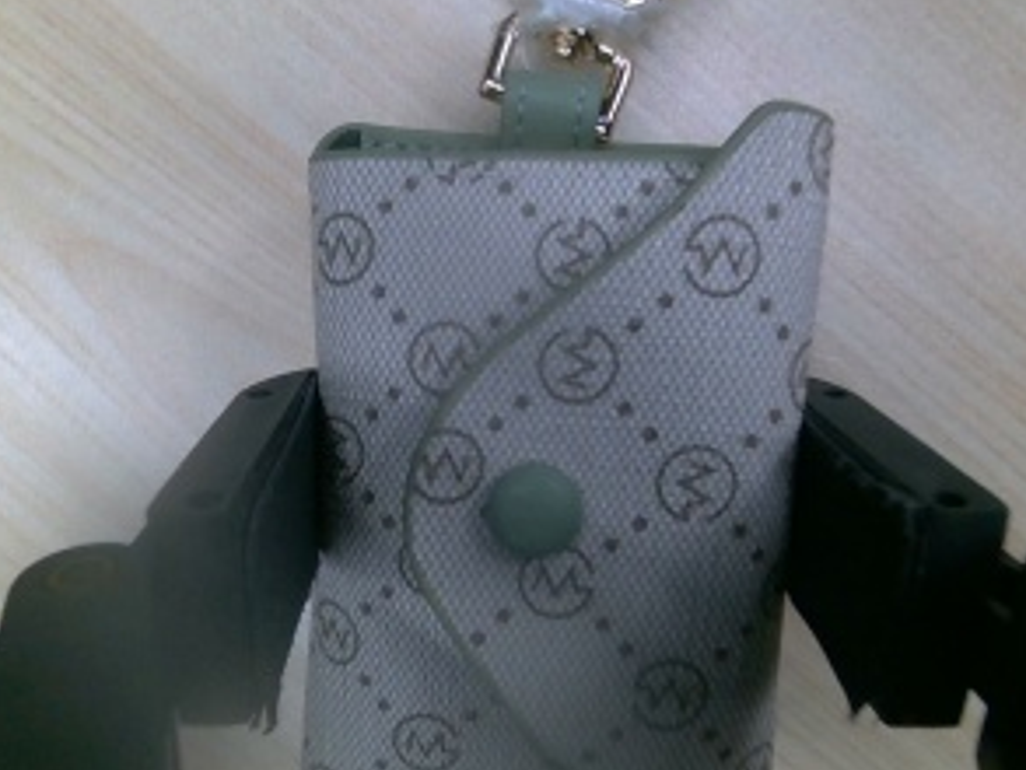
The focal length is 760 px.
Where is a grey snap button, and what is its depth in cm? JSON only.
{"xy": [534, 505], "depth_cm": 7.7}
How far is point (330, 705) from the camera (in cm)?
8.8
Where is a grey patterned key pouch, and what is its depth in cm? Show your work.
Position in the image: (565, 285)
Edge pixels: (329, 439), (791, 447)
Size in the image = sqrt((791 - 329)**2 + (447 - 439)**2) = 462 px
True size ~ 4.9 cm
Depth = focal length * true size / size in the image = 760 * 4.9 / 462 = 8.1 cm
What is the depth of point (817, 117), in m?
0.07
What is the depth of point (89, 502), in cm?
13.9
